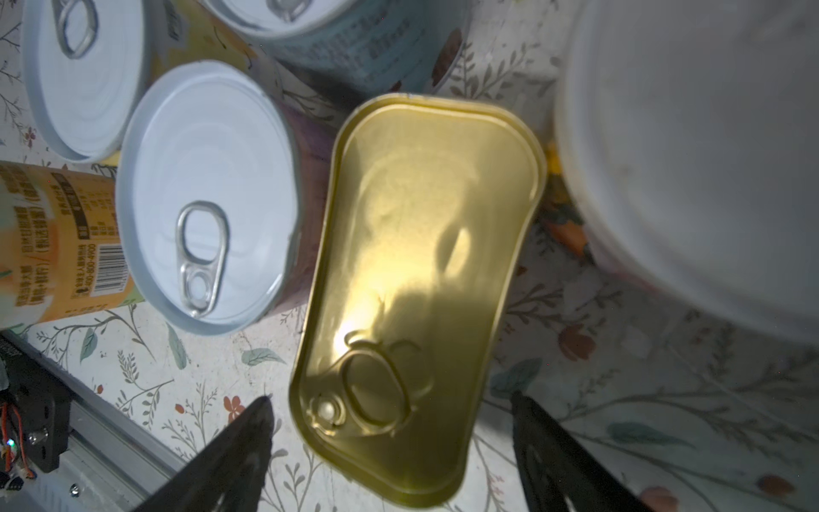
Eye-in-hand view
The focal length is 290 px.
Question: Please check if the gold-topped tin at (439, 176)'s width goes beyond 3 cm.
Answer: yep

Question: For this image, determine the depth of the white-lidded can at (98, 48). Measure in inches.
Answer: ~3.9 in

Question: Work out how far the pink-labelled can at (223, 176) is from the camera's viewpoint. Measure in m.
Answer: ~0.083 m

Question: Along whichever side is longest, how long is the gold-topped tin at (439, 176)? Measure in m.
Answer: ~0.100 m

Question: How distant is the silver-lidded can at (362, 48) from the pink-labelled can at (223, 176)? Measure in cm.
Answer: ~5.2 cm

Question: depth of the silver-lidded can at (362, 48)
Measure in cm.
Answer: ~8.1 cm

